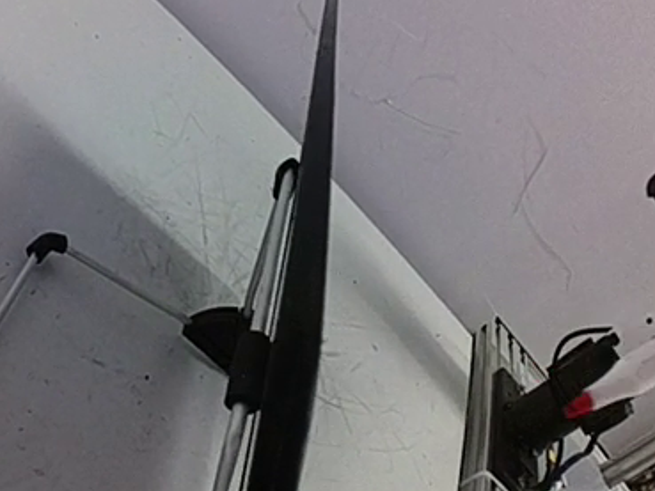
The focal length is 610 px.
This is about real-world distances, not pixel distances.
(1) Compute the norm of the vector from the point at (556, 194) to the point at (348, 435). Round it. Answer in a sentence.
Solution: The distance separating the point at (556, 194) and the point at (348, 435) is roughly 44 cm.
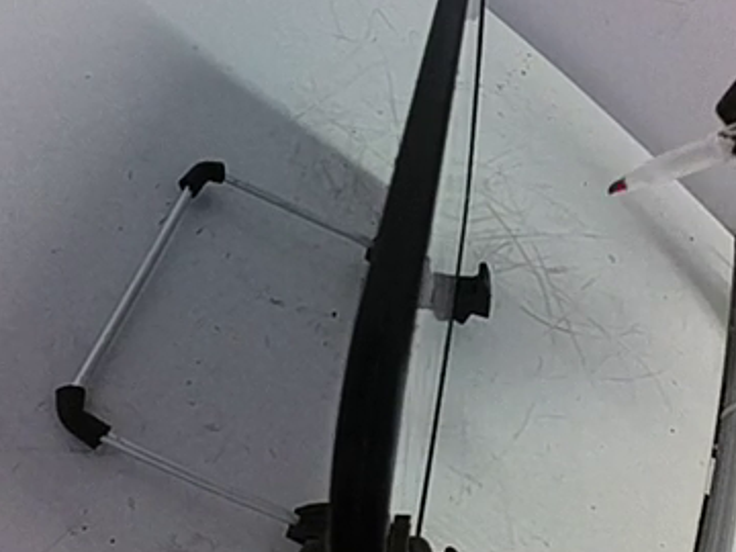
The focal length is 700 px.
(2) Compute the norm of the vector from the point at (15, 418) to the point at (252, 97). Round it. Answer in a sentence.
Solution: The distance separating the point at (15, 418) and the point at (252, 97) is roughly 24 cm.
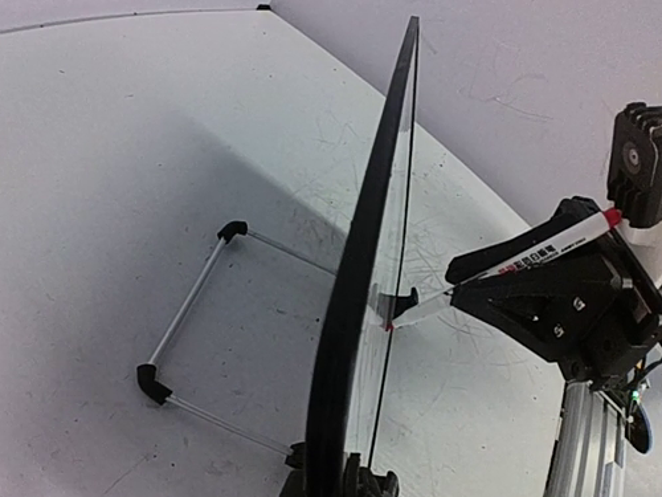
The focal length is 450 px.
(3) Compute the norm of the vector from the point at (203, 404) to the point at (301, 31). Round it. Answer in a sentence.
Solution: The distance separating the point at (203, 404) and the point at (301, 31) is roughly 71 cm.
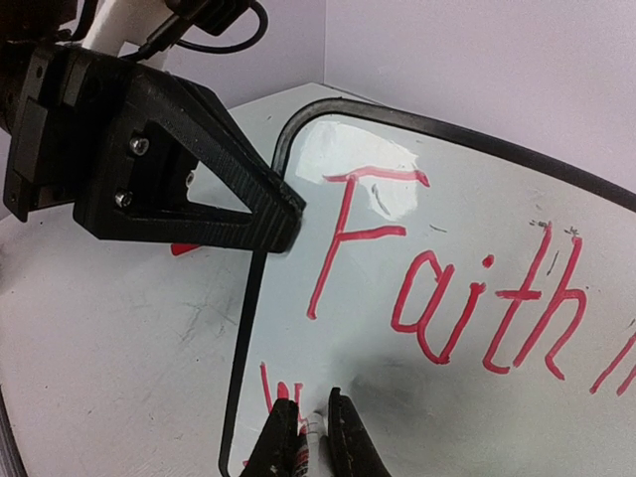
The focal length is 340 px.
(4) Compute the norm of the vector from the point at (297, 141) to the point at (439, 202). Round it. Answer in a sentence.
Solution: The distance separating the point at (297, 141) and the point at (439, 202) is roughly 5 cm.
